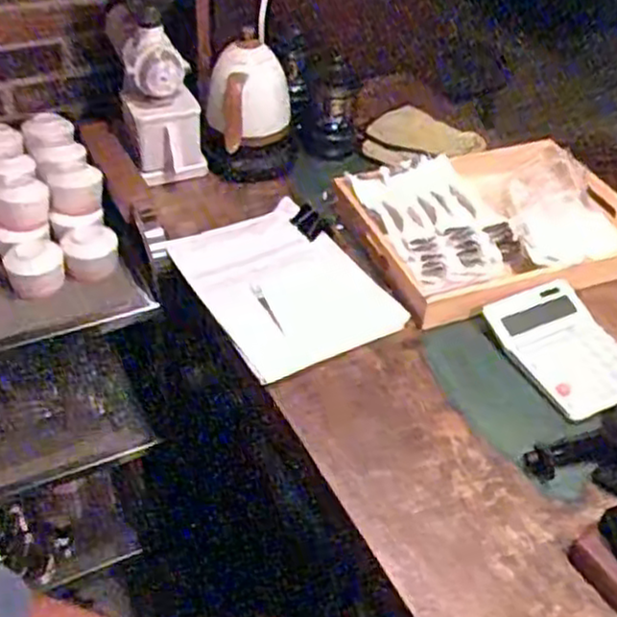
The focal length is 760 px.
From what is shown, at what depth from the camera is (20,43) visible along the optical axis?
1.206 metres

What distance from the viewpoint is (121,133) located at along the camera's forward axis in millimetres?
1255

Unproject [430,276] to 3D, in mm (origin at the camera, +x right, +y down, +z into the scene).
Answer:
(164, -43, 1021)

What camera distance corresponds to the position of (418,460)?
0.839 metres

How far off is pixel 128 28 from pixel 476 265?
23.96 inches

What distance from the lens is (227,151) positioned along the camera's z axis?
1.226m

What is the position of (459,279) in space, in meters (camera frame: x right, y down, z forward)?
(0.203, -0.039, 1.022)

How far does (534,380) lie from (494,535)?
0.698 feet

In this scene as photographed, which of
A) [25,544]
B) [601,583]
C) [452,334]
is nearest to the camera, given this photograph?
[601,583]

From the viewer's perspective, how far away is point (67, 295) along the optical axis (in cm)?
114.8

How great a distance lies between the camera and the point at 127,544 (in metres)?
1.222

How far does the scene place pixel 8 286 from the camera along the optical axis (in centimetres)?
115.3

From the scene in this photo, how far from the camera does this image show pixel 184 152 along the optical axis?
1.238 meters

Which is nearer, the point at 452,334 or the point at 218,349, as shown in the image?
the point at 452,334

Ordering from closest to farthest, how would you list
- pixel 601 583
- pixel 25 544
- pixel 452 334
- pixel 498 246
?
pixel 601 583
pixel 452 334
pixel 498 246
pixel 25 544

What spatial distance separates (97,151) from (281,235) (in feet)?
1.274

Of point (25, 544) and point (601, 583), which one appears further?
point (25, 544)

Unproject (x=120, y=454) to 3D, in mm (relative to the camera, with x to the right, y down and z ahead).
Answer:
(-300, 232, 1210)

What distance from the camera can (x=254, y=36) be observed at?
112.8 cm

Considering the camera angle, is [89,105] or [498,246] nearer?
[498,246]

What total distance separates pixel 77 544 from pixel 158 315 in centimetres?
42.3

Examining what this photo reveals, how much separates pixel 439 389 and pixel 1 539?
739mm

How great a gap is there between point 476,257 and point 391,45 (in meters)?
0.362
